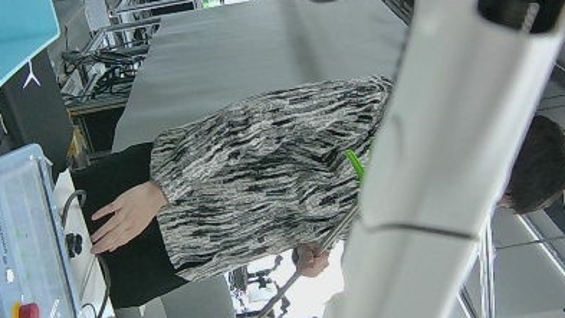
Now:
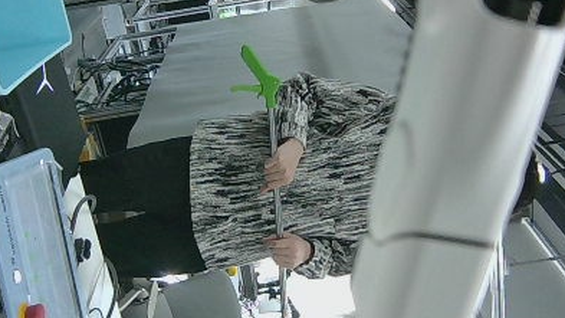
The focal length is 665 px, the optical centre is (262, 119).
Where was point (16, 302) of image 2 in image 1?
[9, 302]
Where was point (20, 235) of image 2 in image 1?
[11, 233]
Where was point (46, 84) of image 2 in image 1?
[32, 78]
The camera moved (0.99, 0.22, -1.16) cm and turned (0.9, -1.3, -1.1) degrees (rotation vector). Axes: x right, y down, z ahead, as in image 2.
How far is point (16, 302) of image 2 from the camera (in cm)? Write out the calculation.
Same point in image 1: (9, 302)
Lens distortion: small
With the camera's turn undone = (9, 302) rotated by (-0.9, 1.3, 1.1) degrees = (22, 307)
Parallax in x = 22 - 16 = 6 px, too small to triangulate
Depth by eye: about 73.7 cm
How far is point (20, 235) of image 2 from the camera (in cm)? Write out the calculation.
Same point in image 1: (11, 233)
Lens distortion: small
With the camera's turn undone = (11, 233) rotated by (-0.9, 1.3, 1.1) degrees = (25, 238)
Parallax in x = 25 - 20 = 5 px, too small to triangulate
Depth by eye: about 79.4 cm
